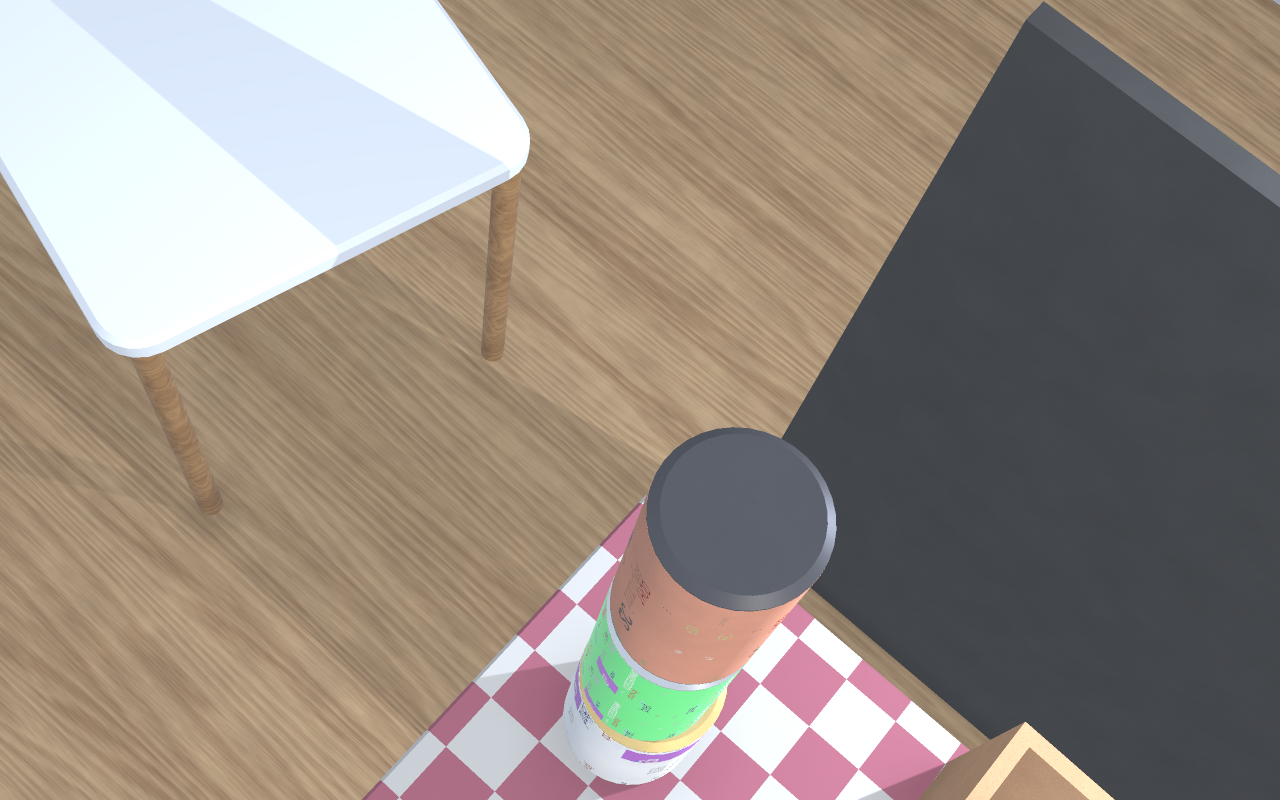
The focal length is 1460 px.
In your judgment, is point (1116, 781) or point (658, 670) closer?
point (658, 670)

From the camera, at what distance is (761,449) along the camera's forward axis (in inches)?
19.82

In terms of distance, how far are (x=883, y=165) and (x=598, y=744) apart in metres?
1.387

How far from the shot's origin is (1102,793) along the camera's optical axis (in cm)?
71.1

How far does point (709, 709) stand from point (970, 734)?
3.468ft

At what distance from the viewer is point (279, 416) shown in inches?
68.03

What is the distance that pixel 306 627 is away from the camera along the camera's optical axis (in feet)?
5.359

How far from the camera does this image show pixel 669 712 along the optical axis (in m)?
0.635

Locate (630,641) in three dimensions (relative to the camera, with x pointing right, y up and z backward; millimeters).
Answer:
(-4, -96, -576)

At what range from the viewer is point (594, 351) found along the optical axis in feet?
5.954

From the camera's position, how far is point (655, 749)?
0.704 metres

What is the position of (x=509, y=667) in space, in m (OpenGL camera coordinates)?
(-0.073, -0.150, -0.819)

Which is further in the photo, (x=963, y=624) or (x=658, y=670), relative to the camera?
(x=963, y=624)

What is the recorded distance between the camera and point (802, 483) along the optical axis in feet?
1.642

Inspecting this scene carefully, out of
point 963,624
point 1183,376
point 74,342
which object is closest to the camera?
point 1183,376

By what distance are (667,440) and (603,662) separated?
3.773 ft

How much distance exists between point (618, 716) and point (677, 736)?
0.156 feet

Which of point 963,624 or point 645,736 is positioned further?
point 963,624

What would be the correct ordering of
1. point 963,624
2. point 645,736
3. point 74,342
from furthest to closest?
point 74,342
point 963,624
point 645,736

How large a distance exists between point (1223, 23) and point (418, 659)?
149.7cm

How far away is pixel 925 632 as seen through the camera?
159.7 centimetres

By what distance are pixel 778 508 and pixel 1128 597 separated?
2.832 feet

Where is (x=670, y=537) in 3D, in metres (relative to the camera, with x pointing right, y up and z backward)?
(0.010, -0.046, -0.487)
